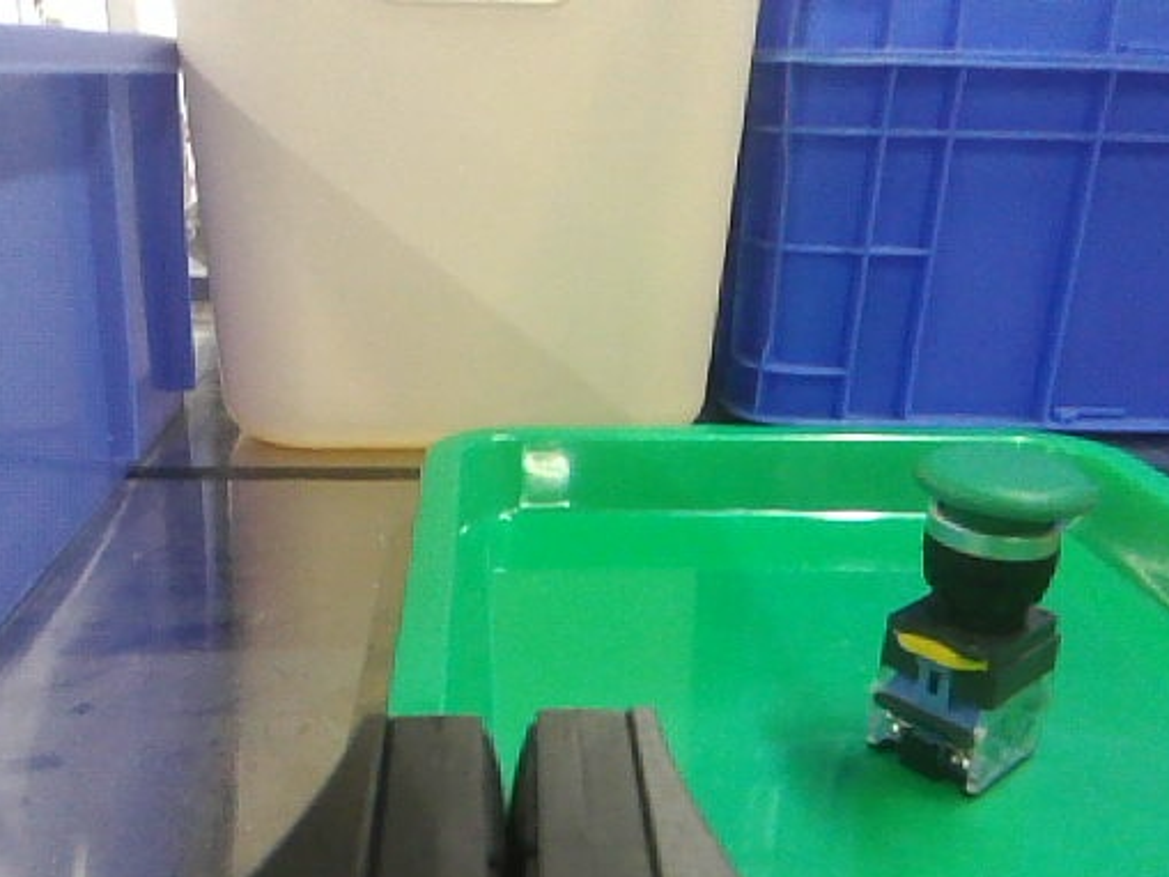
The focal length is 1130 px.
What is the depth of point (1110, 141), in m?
0.49
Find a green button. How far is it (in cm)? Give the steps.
Location: (1004, 483)
Opposite edges: (924, 485), (1094, 485)
Apparent span = 1094 - 924 = 170 px
Actual span ≈ 3.6 cm
Distance = focal length × actual span / apparent span = 1130 × 3.6 / 170 = 23.9 cm
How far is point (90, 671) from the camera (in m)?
0.32
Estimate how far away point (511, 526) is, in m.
0.42
